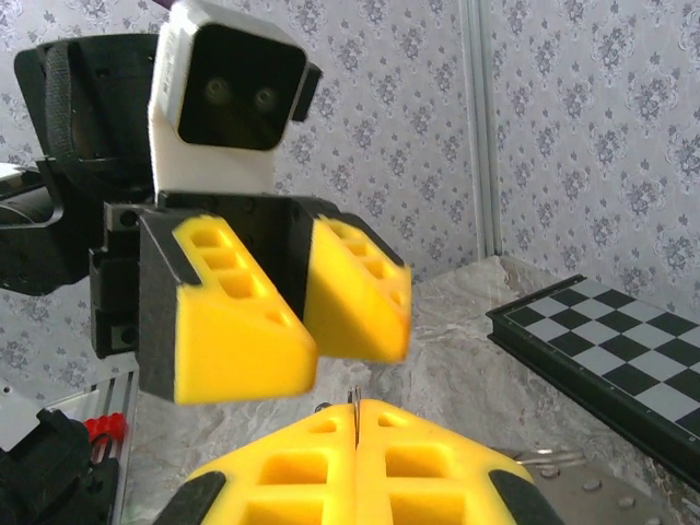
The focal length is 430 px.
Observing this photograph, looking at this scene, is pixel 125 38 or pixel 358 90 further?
pixel 358 90

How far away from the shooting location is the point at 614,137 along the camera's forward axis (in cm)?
59.7

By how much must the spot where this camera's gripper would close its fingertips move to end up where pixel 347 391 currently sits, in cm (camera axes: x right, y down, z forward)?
(-0.7, 14.0, 49.3)

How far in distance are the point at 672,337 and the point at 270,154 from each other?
0.543m

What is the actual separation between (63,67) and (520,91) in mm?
721

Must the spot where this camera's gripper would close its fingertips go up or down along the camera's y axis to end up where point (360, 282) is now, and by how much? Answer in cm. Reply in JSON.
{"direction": "up", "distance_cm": 2.9}

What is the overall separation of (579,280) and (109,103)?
659 millimetres

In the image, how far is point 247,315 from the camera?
10.8 centimetres

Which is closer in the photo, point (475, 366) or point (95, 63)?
point (95, 63)

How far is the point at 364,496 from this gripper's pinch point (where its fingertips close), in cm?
3.5

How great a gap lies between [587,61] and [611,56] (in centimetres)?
3.7

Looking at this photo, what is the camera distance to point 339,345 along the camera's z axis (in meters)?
0.159

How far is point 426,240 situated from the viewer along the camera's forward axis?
87.6 centimetres

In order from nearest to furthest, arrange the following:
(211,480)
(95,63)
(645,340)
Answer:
1. (211,480)
2. (95,63)
3. (645,340)

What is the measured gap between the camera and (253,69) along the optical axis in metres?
0.147

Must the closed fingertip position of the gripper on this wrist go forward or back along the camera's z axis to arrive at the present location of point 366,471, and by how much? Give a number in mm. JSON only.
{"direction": "back", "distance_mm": 29}

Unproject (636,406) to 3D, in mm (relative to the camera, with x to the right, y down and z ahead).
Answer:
(284, 143, 422)

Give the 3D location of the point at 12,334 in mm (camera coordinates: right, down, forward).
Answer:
(-519, 109, 647)

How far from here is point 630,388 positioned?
1.455 feet

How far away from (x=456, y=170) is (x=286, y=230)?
0.731 m

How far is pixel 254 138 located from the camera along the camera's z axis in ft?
0.538

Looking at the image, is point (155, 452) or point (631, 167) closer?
point (155, 452)

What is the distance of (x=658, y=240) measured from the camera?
57.9cm

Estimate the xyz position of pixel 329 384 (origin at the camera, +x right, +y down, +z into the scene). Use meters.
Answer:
(-0.031, 0.173, 0.607)

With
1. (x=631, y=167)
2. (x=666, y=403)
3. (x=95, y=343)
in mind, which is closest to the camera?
(x=95, y=343)

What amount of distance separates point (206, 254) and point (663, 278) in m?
0.667

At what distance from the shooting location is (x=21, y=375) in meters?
0.670
